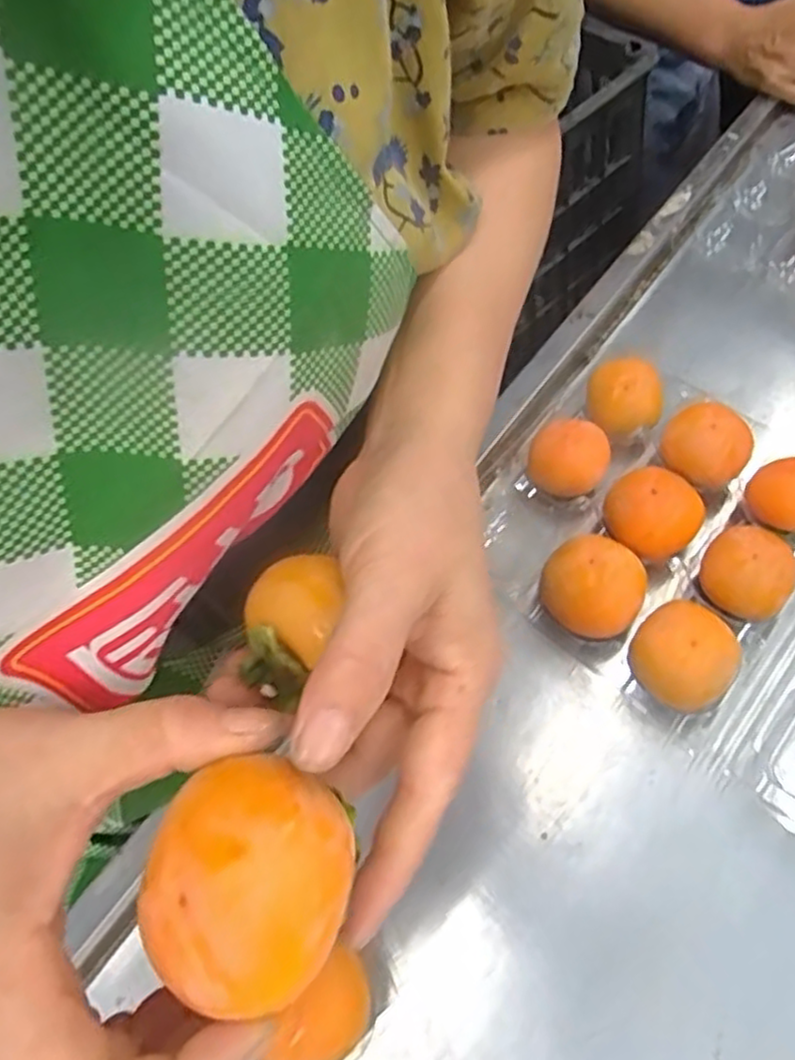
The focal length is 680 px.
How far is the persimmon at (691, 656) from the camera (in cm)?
38.2
